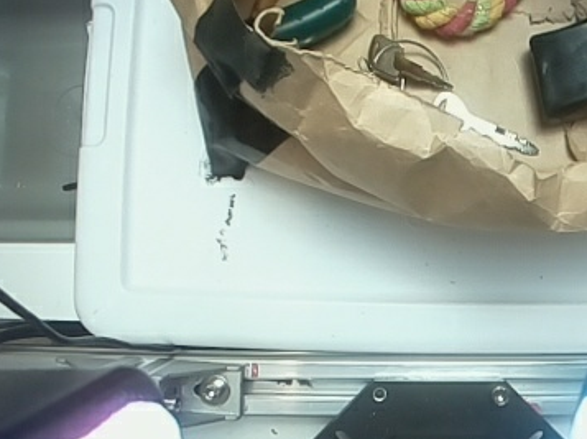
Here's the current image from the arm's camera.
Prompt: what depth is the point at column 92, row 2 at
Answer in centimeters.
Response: 32 centimeters

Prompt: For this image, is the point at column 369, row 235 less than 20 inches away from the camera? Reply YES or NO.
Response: YES

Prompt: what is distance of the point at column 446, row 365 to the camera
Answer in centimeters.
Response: 28 centimeters

